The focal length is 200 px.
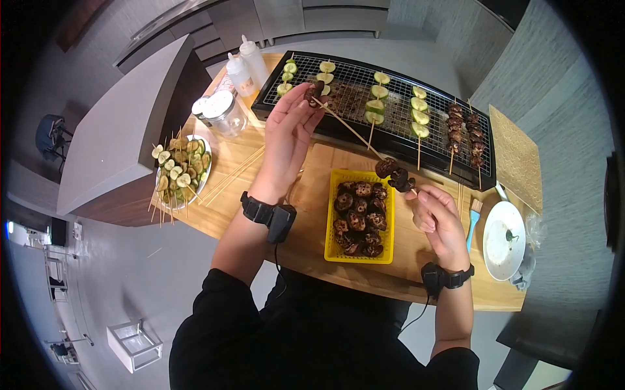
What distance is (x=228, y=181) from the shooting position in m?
0.442

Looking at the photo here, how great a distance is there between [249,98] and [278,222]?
34.7 centimetres

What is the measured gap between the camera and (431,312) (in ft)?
1.130

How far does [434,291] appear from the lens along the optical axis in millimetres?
323

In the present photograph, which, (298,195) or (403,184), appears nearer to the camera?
(403,184)

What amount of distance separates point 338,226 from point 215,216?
0.930 feet

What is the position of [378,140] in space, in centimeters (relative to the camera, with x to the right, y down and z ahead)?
(14.3, -13.7, 41.4)

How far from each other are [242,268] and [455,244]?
1.250 feet

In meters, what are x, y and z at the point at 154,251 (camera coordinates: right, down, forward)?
(-1.203, 0.369, 1.109)

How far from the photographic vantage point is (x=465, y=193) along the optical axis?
39.3 centimetres

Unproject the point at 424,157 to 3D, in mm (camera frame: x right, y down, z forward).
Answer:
(251, -103, 400)

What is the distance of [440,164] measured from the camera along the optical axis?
0.400 metres

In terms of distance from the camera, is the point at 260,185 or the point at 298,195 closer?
the point at 260,185

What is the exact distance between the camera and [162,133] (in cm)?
44.7

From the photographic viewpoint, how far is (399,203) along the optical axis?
1.279ft

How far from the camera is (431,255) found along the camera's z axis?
0.362 meters

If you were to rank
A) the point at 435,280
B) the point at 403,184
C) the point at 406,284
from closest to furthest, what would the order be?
the point at 403,184 → the point at 435,280 → the point at 406,284

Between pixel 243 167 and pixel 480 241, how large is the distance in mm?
620

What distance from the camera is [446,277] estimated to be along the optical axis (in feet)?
0.979

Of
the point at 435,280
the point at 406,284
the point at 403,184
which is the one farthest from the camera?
the point at 406,284

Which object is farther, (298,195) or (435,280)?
(298,195)

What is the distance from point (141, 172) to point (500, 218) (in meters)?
0.949

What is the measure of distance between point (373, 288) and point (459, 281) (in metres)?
0.177
